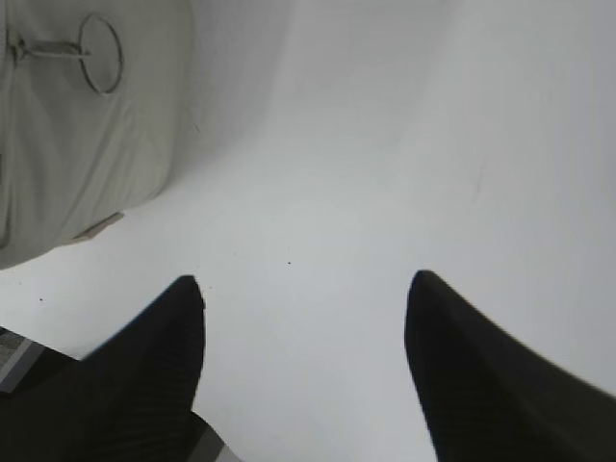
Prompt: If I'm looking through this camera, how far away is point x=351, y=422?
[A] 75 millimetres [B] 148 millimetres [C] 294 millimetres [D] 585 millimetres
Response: [C] 294 millimetres

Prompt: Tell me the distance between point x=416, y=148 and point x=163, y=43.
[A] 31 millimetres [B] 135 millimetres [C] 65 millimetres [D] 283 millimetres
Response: [B] 135 millimetres

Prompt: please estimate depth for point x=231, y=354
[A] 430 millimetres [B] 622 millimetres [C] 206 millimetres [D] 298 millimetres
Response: [D] 298 millimetres

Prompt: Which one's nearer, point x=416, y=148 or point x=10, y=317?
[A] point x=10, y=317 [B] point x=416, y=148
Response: [B] point x=416, y=148

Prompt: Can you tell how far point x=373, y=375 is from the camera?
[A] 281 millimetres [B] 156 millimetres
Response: [A] 281 millimetres

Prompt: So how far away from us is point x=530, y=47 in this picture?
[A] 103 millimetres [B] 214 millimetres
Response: [B] 214 millimetres

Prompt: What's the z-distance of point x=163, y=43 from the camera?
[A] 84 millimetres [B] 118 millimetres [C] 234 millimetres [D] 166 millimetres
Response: [C] 234 millimetres

